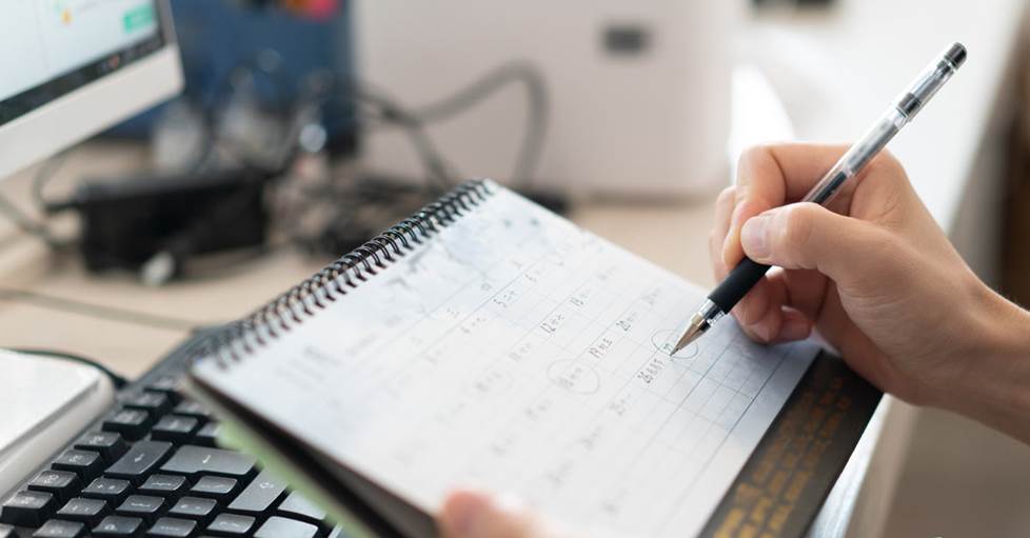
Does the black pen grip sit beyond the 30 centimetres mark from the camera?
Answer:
Yes
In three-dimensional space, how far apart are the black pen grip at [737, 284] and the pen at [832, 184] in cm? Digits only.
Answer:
5.3
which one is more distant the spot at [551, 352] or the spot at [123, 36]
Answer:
spot at [123, 36]
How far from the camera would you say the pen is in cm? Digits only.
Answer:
55.5
